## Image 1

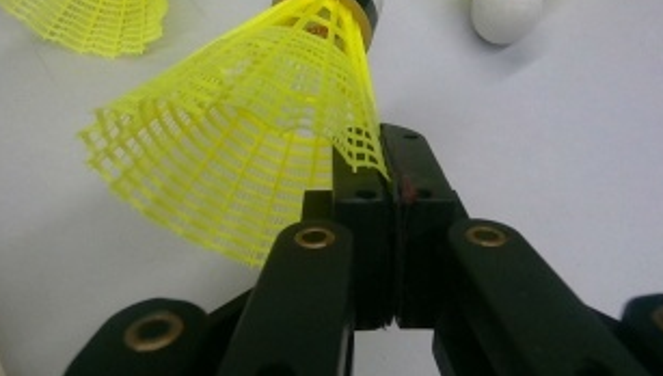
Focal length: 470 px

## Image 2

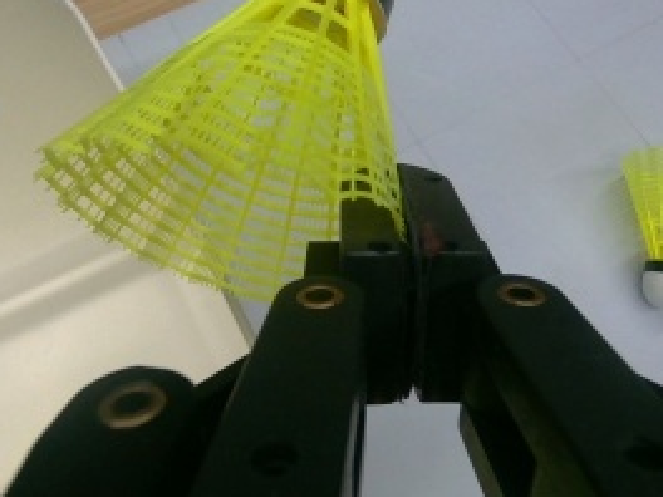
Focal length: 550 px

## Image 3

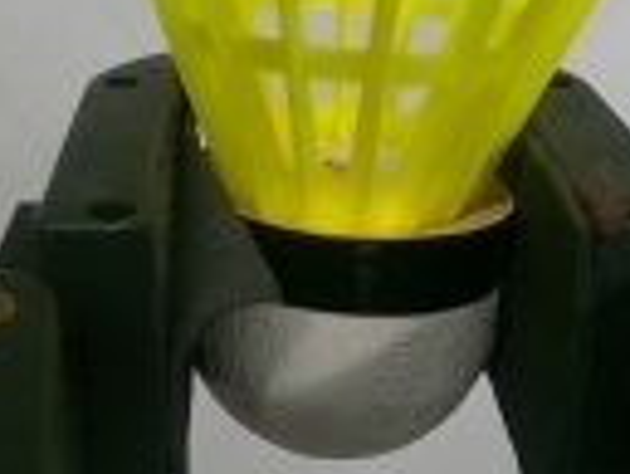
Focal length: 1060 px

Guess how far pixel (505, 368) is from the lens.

~101 mm

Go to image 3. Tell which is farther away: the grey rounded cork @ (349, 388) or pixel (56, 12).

pixel (56, 12)

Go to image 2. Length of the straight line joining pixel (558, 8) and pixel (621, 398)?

~356 mm

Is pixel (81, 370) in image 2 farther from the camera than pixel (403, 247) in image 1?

yes

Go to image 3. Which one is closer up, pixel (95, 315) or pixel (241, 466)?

pixel (95, 315)

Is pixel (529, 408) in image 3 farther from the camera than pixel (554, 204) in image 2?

no

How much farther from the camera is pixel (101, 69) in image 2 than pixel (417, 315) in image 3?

67 mm

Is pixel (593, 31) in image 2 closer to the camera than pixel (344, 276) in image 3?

no

